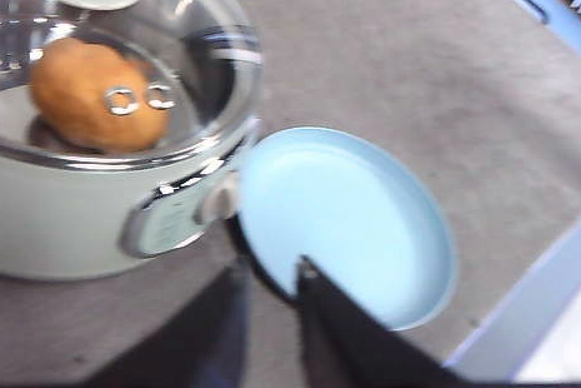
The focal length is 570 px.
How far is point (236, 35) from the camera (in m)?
0.412
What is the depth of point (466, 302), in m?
0.496
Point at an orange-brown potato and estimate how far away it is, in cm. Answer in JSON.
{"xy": [93, 94], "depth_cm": 35.6}
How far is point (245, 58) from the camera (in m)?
0.397
